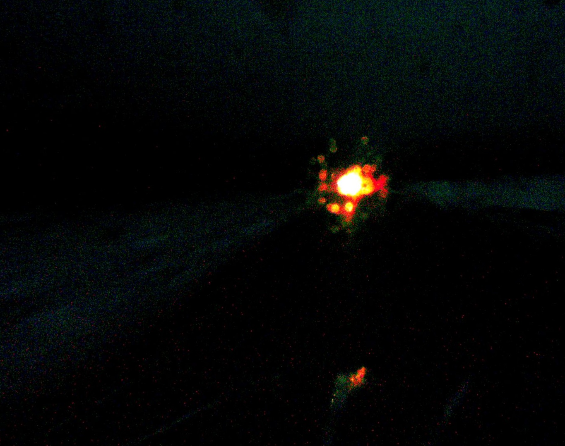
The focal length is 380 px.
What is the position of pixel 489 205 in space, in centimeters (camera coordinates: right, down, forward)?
(1258, -101, 2122)

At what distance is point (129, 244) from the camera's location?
17740 millimetres

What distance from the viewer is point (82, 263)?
1375 centimetres

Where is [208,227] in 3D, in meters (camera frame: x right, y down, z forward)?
(-3.80, 0.16, 21.28)

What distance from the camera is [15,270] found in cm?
1350

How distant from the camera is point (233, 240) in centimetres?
1350

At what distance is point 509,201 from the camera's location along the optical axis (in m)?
20.8

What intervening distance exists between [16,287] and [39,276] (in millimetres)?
1196

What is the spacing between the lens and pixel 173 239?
17870 mm

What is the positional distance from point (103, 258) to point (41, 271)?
189 cm

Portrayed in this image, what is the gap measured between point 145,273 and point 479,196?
86.4 feet

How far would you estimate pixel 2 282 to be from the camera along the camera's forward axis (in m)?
11.6

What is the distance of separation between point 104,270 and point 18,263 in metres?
5.14

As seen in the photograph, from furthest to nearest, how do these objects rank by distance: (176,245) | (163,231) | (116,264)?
(163,231) > (176,245) > (116,264)

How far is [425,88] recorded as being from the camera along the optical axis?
927 mm

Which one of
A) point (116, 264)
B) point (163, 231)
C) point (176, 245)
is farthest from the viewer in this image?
point (163, 231)

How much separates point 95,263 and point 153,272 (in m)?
5.27

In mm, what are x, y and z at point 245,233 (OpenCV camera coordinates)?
(-1328, 358, 15063)

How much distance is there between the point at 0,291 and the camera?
10.6m

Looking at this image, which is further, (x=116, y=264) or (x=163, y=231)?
(x=163, y=231)

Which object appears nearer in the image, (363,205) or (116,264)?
(116,264)

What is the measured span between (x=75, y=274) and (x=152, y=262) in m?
2.24
